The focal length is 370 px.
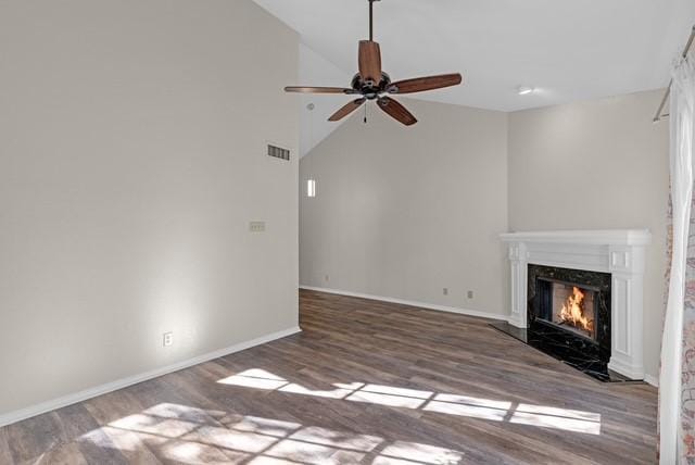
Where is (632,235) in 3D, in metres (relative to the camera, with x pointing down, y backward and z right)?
(0.02, -3.27, 2.53)

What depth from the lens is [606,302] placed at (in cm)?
364

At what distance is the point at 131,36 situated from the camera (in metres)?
3.15

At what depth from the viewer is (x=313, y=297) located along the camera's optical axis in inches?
282

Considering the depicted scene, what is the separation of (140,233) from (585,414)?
3.79m

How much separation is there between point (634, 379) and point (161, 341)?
4.24m

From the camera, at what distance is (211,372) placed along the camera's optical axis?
3.45 meters

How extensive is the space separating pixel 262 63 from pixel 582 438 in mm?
4583

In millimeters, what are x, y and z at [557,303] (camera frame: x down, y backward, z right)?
(875, -4531, 2586)

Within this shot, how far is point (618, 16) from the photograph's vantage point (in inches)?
98.0

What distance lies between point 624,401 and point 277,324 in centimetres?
346

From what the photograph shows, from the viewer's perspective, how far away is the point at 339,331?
4.77 m

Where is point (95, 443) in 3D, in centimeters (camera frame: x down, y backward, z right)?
(131, -229, -157)

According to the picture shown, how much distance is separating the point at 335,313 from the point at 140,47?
420cm

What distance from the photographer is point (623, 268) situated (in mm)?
3381

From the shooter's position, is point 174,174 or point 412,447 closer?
point 412,447

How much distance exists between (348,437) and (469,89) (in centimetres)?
404

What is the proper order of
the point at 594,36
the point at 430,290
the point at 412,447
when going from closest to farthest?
the point at 412,447
the point at 594,36
the point at 430,290

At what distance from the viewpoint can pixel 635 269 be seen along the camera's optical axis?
3299 millimetres

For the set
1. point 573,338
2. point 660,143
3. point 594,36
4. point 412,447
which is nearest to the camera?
point 412,447

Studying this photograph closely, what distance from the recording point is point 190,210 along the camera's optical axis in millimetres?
3627

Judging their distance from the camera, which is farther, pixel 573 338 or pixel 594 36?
pixel 573 338

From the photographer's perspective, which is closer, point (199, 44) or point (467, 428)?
point (467, 428)
